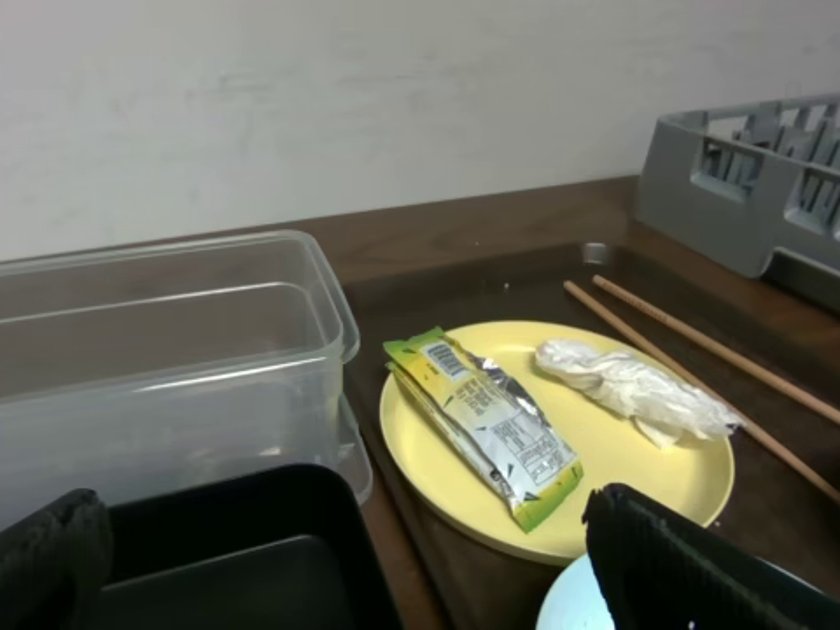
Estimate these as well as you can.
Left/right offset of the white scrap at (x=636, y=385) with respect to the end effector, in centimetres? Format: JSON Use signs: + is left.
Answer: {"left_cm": -17}
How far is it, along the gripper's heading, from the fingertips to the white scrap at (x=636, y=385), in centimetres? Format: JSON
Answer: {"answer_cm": 20}
